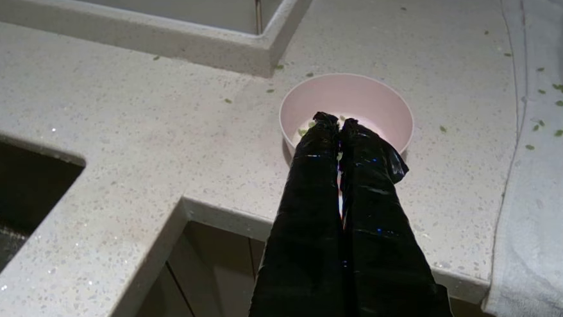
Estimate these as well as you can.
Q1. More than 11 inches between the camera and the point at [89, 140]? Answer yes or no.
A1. yes

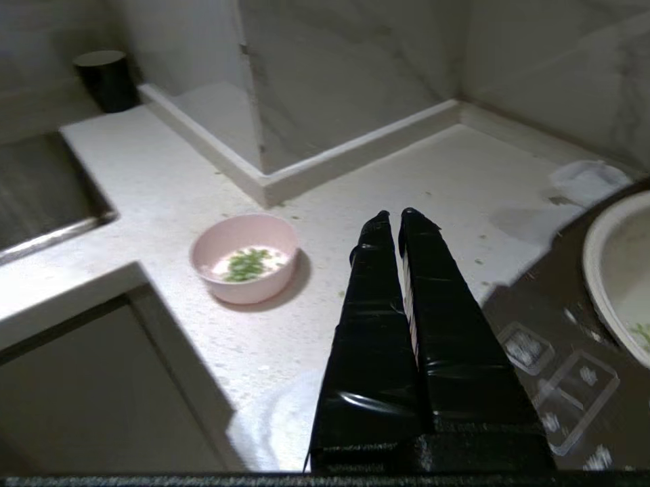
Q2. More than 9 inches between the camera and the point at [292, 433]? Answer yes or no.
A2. yes

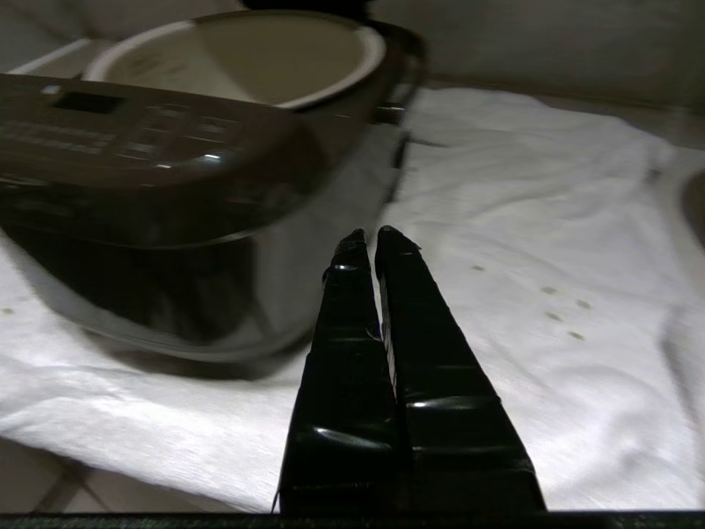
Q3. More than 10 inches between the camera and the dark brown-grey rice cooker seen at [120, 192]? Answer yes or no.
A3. no

